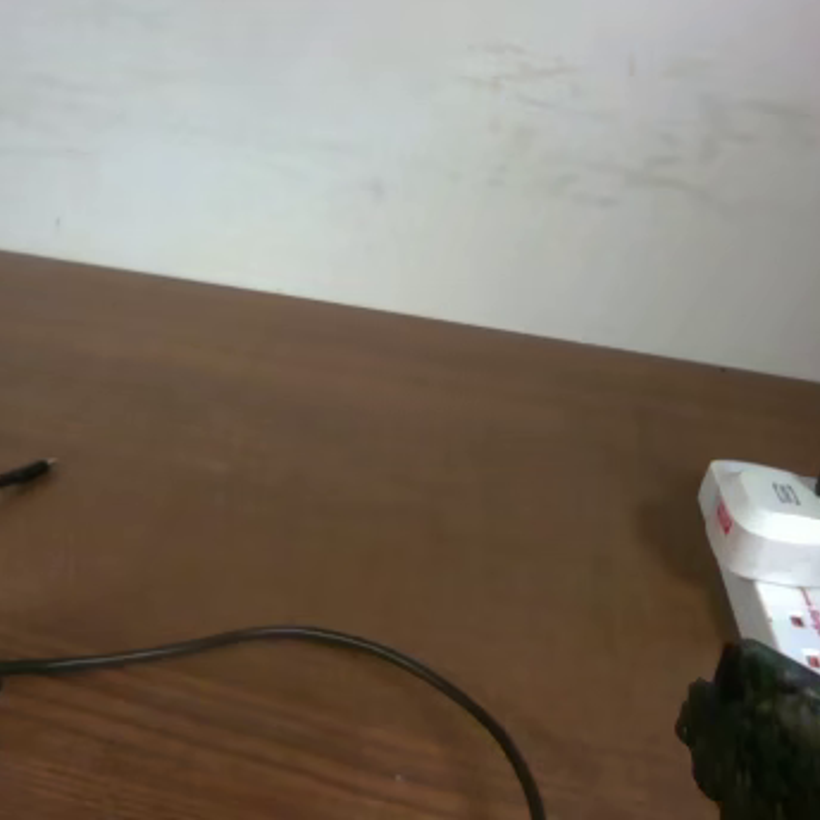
Question: As the wrist camera sees it, which direction, left or right, brings the gripper toward contact with the white plug at (790, 537)?
Answer: right

Question: If someone slid the white plug at (790, 537) farther out on the gripper's same side, would it move left or right as seen by the camera?
Answer: right

